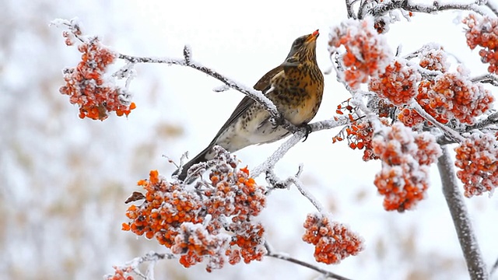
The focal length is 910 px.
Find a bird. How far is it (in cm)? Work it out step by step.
Location: (283, 93)
Edge pixels: (182, 180), (319, 34)
Size in the image = √((319 - 182)² + (180 - 34)²) = 200 px
Actual size ≈ 23.0 cm
Depth = focal length · actual size / size in the image = 910 · 23.0 / 200 = 104.7 cm
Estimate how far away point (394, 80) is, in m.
0.647
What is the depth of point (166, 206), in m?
0.660
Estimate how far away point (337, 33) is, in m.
0.607
